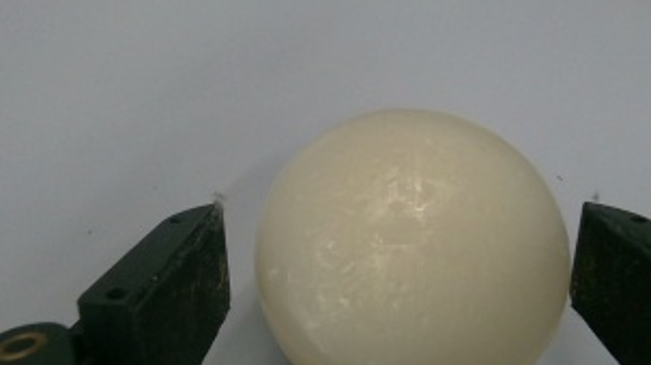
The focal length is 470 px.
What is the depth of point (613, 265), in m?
0.084
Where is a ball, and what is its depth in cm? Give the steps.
Position in the image: (413, 258)
Opposite edges: (256, 266), (568, 266)
Size in the image = 568 − 256 = 312 px
True size ≈ 6.4 cm
Depth = focal length × true size ÷ size in the image = 470 × 6.4 ÷ 312 = 9.6 cm
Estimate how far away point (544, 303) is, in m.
0.091
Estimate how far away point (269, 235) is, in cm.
9.6
